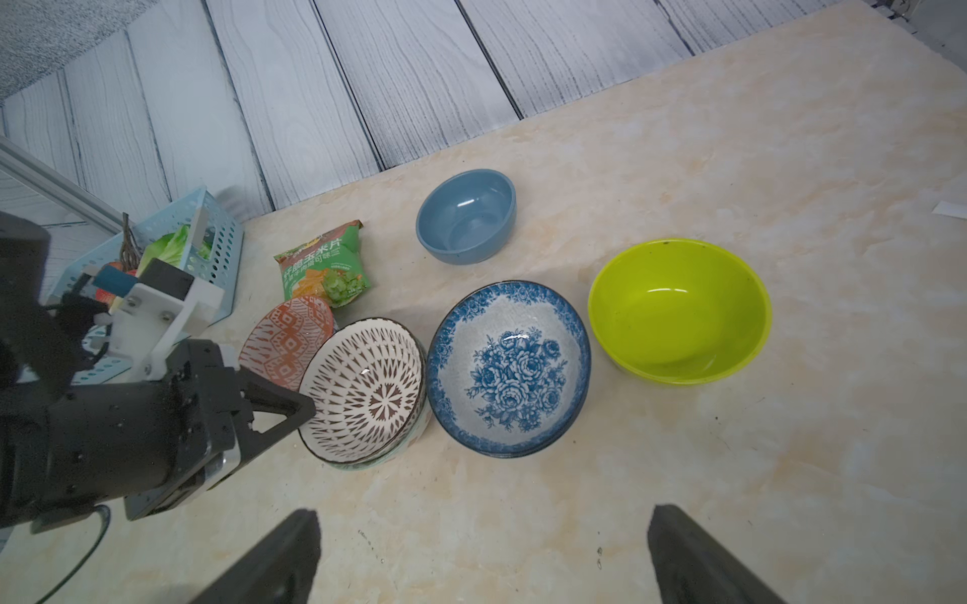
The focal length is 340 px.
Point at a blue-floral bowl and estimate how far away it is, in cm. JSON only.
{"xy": [508, 359], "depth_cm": 27.5}
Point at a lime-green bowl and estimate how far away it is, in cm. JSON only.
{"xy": [680, 311], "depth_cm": 27.3}
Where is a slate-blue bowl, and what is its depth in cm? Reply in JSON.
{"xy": [468, 212], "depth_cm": 40.5}
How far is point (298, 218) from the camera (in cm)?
54.5
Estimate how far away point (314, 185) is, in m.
0.569
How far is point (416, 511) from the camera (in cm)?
27.5
